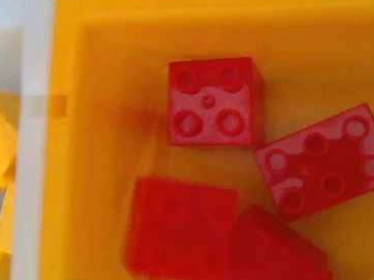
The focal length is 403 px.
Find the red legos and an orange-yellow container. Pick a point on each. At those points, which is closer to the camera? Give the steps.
Red legos: at (326, 159), depth: about 15.1 cm
Orange-yellow container: at (265, 15), depth: about 10.8 cm
Depths: 10.8 < 15.1
Closer: orange-yellow container
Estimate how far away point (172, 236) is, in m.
0.135
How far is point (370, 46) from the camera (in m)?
0.123
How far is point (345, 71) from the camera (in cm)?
15.4
